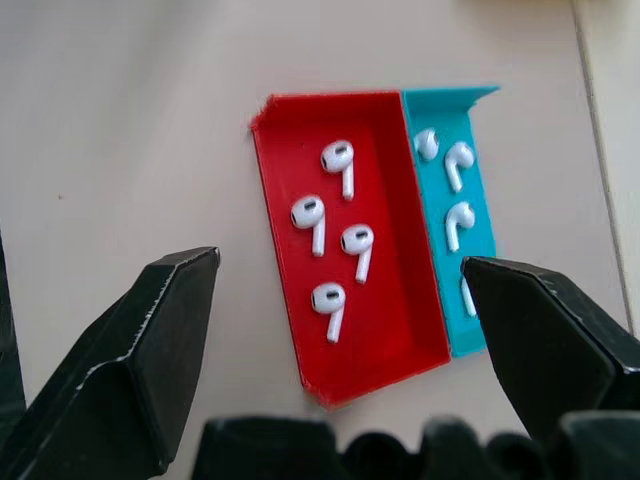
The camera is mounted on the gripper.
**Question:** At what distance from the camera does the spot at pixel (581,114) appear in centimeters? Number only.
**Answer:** 30.2

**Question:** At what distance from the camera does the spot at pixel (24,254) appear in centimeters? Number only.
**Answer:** 16.9

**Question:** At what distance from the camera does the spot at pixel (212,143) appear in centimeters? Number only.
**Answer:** 20.0

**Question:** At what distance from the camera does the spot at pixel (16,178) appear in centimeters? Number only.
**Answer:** 17.0

